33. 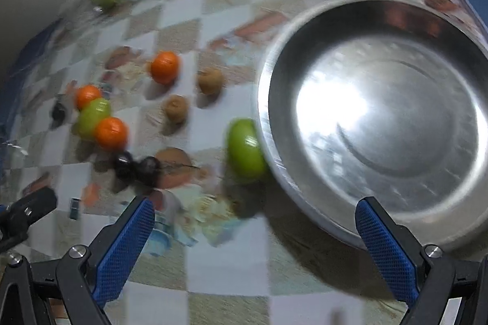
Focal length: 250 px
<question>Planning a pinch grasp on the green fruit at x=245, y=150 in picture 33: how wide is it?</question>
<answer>Roughly 3 centimeters.</answer>
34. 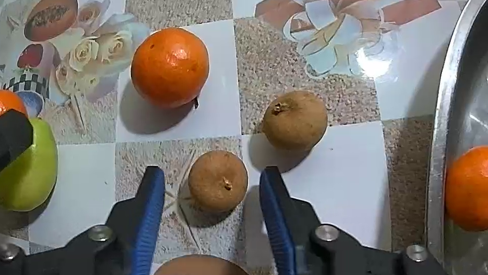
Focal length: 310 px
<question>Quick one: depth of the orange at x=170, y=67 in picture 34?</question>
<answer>It's 13 centimeters away.</answer>
